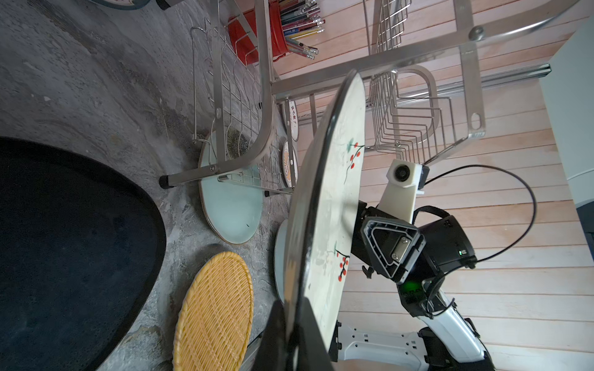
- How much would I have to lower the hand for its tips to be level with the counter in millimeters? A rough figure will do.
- I'd estimate 187 millimeters.
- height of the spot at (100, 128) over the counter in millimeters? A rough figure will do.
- Its height is 0 millimeters.
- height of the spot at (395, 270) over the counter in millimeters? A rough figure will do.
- It's 259 millimeters up.
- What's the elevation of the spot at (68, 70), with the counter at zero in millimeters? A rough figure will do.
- Its height is 0 millimeters.
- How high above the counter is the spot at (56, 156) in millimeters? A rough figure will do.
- Its height is 17 millimeters.
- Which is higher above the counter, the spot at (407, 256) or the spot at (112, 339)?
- The spot at (407, 256) is higher.
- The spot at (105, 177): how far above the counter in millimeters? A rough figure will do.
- Its height is 17 millimeters.
